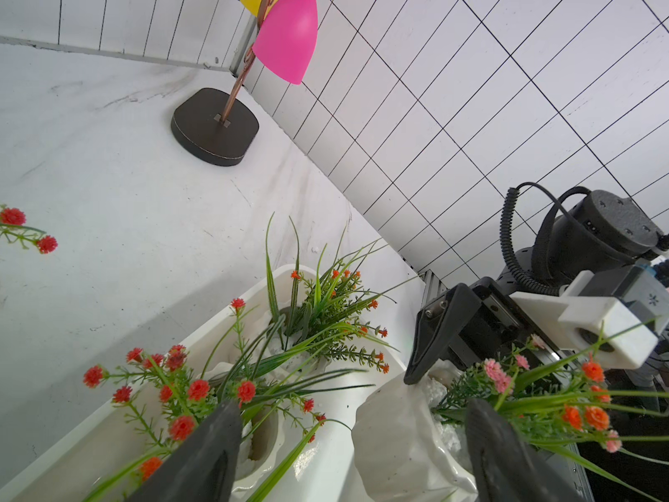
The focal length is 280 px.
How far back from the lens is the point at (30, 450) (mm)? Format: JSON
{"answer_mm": 204}
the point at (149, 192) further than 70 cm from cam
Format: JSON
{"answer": false}
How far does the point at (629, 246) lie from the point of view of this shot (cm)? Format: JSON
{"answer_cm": 20}
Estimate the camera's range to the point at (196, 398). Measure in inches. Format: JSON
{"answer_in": 5}
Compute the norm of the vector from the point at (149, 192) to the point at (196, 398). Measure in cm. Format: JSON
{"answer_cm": 33}
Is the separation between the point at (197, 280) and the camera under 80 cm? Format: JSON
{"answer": true}
